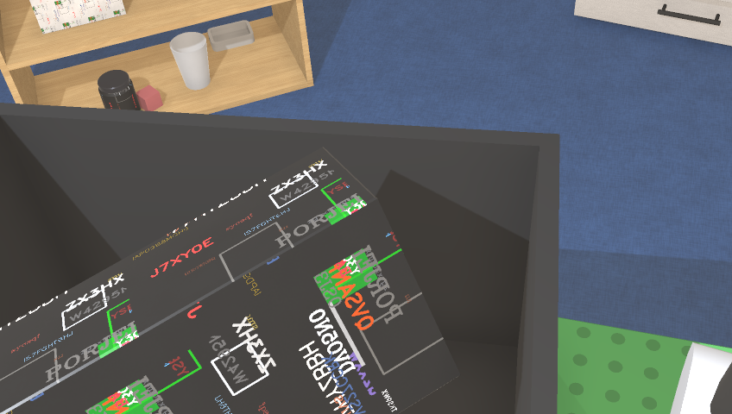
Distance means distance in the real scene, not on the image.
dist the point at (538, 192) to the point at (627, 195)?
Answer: The distance of the point at (538, 192) from the point at (627, 195) is about 54.7 inches.
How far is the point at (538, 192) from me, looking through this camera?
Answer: In this image, the depth of the point at (538, 192) is roughly 15.6 inches.
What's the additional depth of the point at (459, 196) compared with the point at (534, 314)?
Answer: The point at (459, 196) is more remote from the camera than the point at (534, 314) by 4.0 inches.
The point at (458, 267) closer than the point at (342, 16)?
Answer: Yes.
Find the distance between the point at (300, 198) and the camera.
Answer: From where the picture was taken, the point at (300, 198) is about 14.0 inches away.
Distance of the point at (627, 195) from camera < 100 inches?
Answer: Yes.
